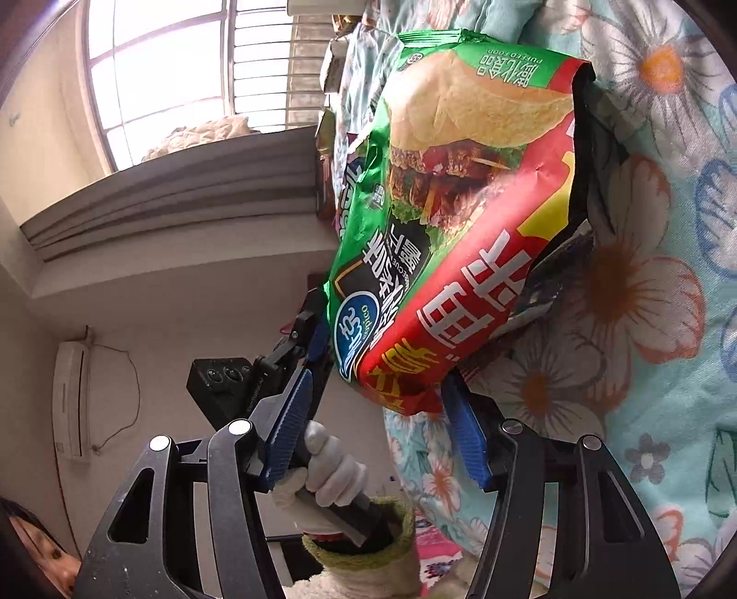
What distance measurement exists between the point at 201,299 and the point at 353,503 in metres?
1.32

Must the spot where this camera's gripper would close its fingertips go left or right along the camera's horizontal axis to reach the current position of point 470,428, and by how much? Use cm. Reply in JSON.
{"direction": "right", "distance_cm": 2.9}

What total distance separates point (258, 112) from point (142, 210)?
1179 mm

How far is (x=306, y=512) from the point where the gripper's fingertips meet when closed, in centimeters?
20.2

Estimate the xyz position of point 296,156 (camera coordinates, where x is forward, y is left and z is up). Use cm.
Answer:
(114.0, 37.2, 68.4)

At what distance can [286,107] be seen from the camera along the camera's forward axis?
5.417 feet

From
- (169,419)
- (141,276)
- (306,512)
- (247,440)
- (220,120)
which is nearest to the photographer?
(247,440)

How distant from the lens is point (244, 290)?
1249 mm

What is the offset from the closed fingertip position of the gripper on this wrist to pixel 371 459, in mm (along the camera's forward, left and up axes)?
(1234, 35, -796)

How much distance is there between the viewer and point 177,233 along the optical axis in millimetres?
1124

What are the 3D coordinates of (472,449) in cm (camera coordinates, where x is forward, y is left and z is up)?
(7.7, -3.0, -4.6)

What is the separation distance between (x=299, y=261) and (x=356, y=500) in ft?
3.68

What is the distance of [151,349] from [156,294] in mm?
433

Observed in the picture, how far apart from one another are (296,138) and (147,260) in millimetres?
920

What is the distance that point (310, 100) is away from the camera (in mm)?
1661

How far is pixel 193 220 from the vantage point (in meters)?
1.12

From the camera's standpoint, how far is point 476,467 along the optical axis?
0.237 ft

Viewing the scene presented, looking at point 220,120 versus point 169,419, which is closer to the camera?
point 169,419

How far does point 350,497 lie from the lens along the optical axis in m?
0.23

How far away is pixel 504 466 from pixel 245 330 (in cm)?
162.7

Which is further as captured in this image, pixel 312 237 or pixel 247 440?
pixel 312 237

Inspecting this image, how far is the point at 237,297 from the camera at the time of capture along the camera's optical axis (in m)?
1.27

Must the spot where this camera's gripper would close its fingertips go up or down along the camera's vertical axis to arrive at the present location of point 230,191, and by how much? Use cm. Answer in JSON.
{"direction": "up", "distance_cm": 57.5}

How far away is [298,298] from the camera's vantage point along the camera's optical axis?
1.38 m

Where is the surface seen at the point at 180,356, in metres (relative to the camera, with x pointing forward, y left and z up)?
(1.318, 1.128, -0.299)

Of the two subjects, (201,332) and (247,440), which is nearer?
(247,440)

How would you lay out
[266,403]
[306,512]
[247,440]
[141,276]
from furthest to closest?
[141,276] → [306,512] → [266,403] → [247,440]
